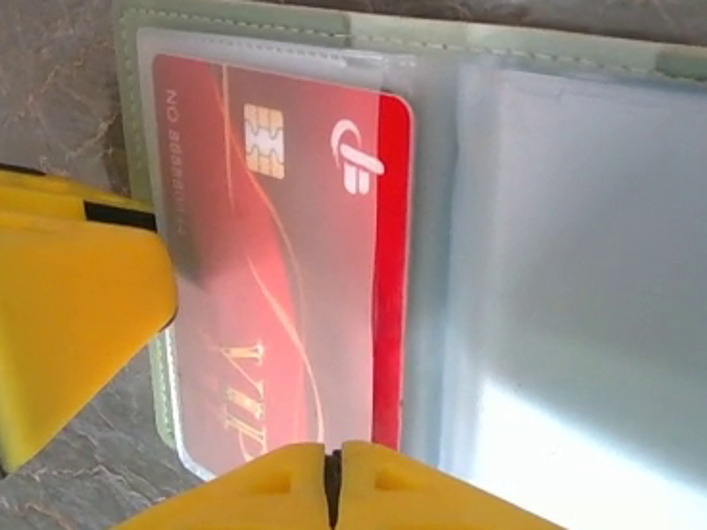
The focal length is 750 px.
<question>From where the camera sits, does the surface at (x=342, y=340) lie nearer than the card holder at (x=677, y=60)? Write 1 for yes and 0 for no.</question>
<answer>0</answer>
